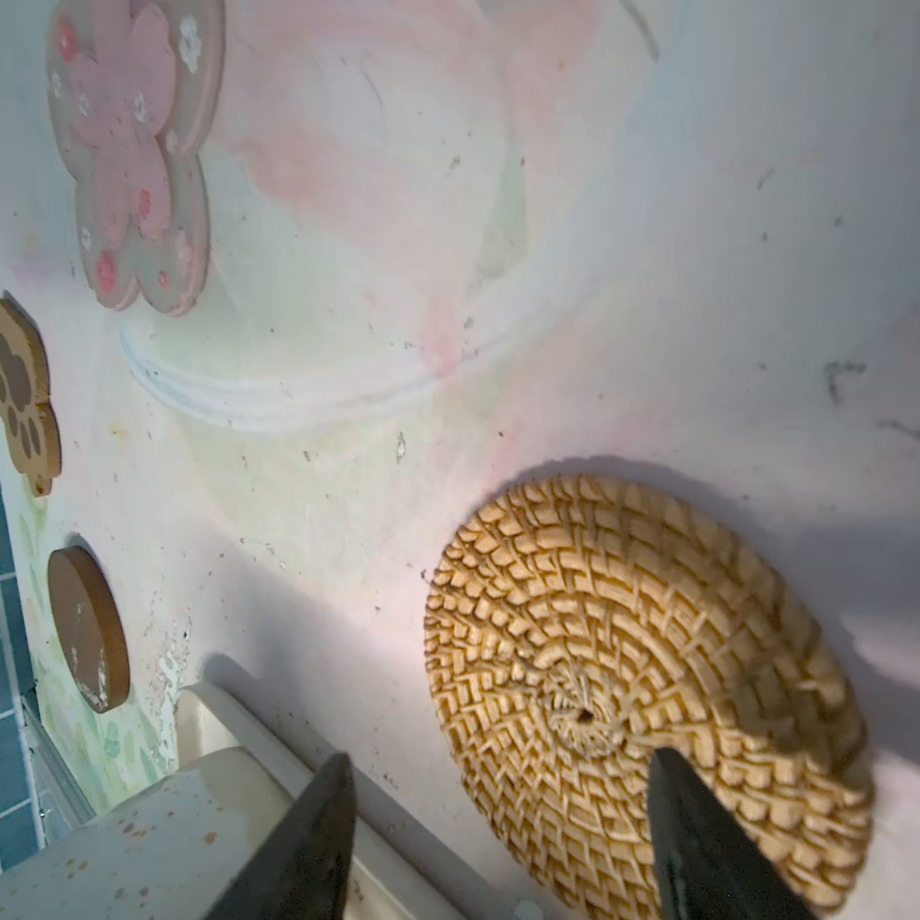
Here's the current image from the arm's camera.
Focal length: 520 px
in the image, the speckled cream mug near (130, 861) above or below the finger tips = below
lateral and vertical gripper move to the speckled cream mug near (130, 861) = left by 0.119 m, then down by 0.093 m
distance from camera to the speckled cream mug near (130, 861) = 0.169 m
